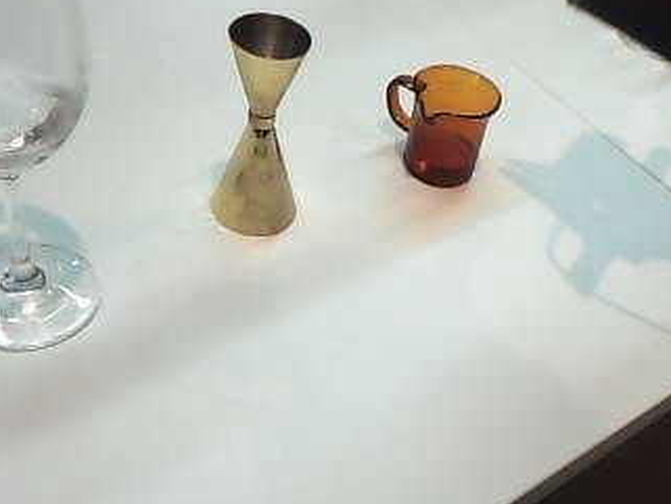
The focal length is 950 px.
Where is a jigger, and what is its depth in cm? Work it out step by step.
Location: (251, 197)
Edge pixels: (250, 233), (271, 16)
Apparent size = √((271 − 250)² + (233 − 16)²) = 218 px
Physical size ≈ 13.0 cm
Depth = focal length × physical size / apparent size = 950 × 13.0 / 218 = 56.7 cm
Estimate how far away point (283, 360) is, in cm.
50.9
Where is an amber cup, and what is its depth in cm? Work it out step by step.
Location: (456, 101)
Edge pixels: (412, 174), (456, 65)
Apparent size = √((456 − 412)² + (174 − 65)²) = 118 px
Physical size ≈ 7.8 cm
Depth = focal length × physical size / apparent size = 950 × 7.8 / 118 = 62.8 cm
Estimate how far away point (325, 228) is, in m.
0.59
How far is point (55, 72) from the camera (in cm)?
39.3
